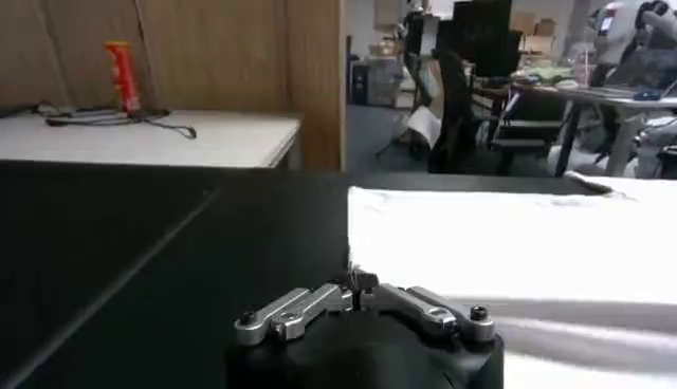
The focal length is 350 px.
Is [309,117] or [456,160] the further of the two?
[456,160]

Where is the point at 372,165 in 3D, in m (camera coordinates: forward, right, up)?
(3.046, 0.320, 0.255)

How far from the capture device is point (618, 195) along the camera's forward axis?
18.38 inches

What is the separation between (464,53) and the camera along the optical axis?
227.6 cm

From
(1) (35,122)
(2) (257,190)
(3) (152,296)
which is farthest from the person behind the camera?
(1) (35,122)

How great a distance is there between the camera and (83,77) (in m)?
1.377

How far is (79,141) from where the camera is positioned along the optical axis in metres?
0.847

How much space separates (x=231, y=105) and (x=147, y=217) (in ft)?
3.106

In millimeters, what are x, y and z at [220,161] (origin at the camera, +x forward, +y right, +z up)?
(676, -224, 65)

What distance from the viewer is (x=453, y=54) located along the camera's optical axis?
1589 millimetres

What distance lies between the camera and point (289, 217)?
43.5 cm

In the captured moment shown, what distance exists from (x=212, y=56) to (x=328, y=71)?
1.671ft

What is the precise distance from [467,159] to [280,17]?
100.5 cm

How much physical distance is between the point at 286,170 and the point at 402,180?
0.197 meters

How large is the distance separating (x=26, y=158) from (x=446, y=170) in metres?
1.542

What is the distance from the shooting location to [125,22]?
4.131ft

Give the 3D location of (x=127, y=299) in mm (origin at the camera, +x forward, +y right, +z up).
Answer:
(293, -177, -89)

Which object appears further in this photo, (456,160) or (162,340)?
(456,160)

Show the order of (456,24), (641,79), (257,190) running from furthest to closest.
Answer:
(456,24) → (641,79) → (257,190)

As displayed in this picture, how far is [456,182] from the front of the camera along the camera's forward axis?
1.752 feet

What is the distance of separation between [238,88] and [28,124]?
2.108 feet

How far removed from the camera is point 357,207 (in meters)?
0.423

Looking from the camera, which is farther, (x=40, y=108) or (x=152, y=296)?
(x=40, y=108)
